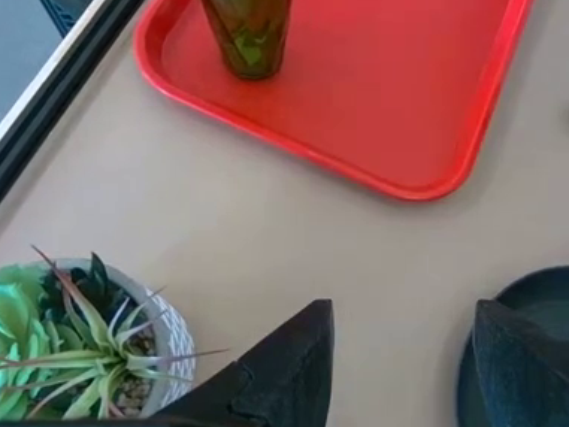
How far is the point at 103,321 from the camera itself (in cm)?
29.2

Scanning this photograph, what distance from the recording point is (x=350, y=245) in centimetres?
46.0

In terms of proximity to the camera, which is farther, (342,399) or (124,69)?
(124,69)

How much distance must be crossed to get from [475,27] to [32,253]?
0.510m

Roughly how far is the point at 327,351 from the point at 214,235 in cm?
38.0

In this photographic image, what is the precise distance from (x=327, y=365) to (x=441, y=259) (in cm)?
39.3

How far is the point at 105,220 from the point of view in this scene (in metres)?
0.468

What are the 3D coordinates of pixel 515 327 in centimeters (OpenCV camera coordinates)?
(4.2, 2.1, 8.2)

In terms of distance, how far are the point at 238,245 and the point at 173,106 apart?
15.6 centimetres

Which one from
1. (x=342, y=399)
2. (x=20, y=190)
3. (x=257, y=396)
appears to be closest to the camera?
(x=257, y=396)

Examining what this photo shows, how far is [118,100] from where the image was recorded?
0.507 meters

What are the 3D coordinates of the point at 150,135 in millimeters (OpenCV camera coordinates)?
(-126, -75, 495)

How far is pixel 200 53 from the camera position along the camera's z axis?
52.2cm

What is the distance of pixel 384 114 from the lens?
500 mm

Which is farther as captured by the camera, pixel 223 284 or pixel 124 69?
pixel 124 69

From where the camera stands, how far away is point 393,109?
0.502 m

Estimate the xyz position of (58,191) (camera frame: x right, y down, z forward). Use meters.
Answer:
(-0.202, -0.019, 0.477)

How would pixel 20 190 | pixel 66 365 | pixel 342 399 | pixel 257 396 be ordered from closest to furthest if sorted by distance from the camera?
pixel 257 396, pixel 66 365, pixel 342 399, pixel 20 190

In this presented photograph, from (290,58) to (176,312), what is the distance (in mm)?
283

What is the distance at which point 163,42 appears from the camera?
0.524m

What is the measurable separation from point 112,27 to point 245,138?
176 mm

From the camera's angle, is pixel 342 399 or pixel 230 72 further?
pixel 230 72

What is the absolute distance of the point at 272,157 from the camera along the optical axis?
487 millimetres
